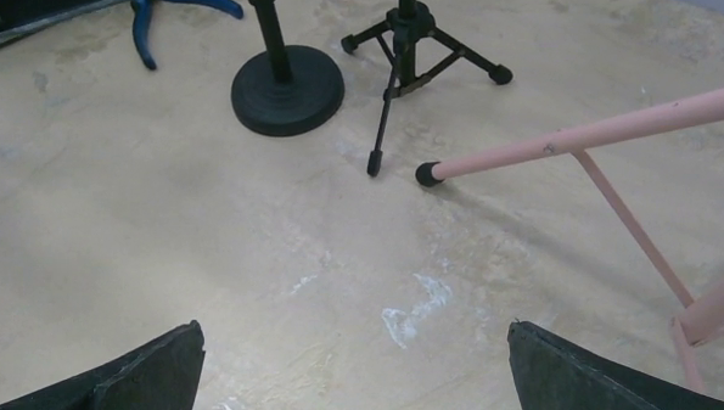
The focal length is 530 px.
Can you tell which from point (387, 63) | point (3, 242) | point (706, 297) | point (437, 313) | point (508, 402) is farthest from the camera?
point (387, 63)

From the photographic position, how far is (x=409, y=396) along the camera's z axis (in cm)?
35.7

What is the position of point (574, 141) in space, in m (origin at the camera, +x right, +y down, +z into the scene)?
(0.116, -0.034, 0.285)

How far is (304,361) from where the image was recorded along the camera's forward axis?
1.231ft

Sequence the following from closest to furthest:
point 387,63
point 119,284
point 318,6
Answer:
1. point 119,284
2. point 387,63
3. point 318,6

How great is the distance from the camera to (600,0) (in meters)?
0.56

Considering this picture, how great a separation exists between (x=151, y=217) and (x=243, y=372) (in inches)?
6.51

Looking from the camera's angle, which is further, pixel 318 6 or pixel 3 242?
pixel 318 6

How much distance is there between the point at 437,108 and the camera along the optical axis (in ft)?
1.61

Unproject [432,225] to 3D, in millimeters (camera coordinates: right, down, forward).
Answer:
(57, 17, 425)

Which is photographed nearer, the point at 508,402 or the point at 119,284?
the point at 508,402

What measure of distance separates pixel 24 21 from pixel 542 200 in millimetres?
372

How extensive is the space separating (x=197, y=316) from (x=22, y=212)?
20.5 centimetres

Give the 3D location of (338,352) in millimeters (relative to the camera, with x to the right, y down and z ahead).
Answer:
(-16, 105, 378)

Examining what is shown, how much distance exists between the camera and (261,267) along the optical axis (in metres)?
0.42

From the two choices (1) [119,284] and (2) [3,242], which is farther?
(2) [3,242]

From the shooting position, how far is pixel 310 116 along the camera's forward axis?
48.2 centimetres

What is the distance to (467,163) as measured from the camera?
1.242 feet

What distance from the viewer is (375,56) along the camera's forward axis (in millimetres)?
537

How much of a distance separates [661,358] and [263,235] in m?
0.31

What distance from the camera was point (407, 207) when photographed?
437 mm

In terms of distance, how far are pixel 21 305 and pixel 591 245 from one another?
0.45 m

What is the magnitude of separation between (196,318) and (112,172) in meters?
0.18
